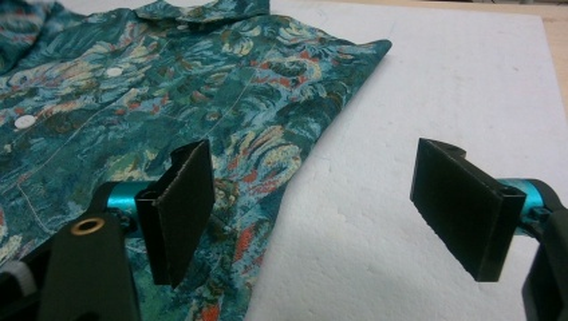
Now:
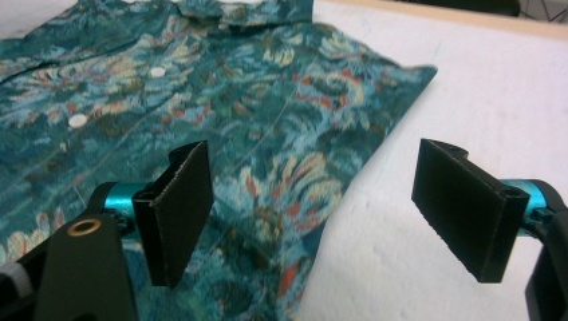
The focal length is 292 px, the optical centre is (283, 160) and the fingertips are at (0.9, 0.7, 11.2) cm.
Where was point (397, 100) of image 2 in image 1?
[353, 70]
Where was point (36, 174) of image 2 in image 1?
out of view
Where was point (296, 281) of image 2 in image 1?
[254, 244]
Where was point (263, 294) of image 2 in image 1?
[217, 261]
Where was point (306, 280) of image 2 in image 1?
[265, 243]
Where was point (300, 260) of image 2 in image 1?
[257, 222]
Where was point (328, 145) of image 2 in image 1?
[287, 116]
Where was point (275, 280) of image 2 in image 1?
[230, 245]
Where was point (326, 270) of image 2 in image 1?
[288, 235]
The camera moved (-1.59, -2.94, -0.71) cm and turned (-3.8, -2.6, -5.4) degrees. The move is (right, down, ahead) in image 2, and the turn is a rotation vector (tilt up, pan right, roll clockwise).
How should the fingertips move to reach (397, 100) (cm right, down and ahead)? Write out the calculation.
In image 1: (353, 70)
Lens distortion: small
With the camera's turn undone = (353, 70) rotated by (3.8, 2.6, 5.4) degrees = (378, 55)
Shift in y = 55 - 100 = -45 px
Pixels from centre = 55 - 160 = -105 px
Depth = (focal length × move down - pixels from centre × move ahead) / shift = (292 × (-2.94) - (-105) × (-0.71)) / (-45) = (-858.48 - 74.55) / (-45) = -933.03 / (-45) = 20.7 cm
Right of the camera = (x - centre x) × depth / focal length = (397 - 283) × 20.7 / 292 = 8.1 cm
Down from the camera = (y - centre y) × depth / focal length = (100 - 160) × 20.7 / 292 = -4.3 cm
Offset = (right, down, depth) - fingertips = (8.1, -4.3, 20.7) - (0.9, 0.7, 11.2) = (7.2, -5.0, 9.5) cm
Would the fingertips close on that exact spot? no
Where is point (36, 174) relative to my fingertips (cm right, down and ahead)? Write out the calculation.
In image 1: out of view, so can't triangulate
Estimated depth ≈ 20.0 cm
Right of the camera ≈ -17.1 cm
Down from the camera ≈ 1.0 cm
Offset = (right, down, depth) - fingertips = (-17.1, 1.0, 20.0) - (0.9, 0.7, 11.2) = (-18.0, 0.3, 8.8) cm
Would the fingertips close on that exact spot? no
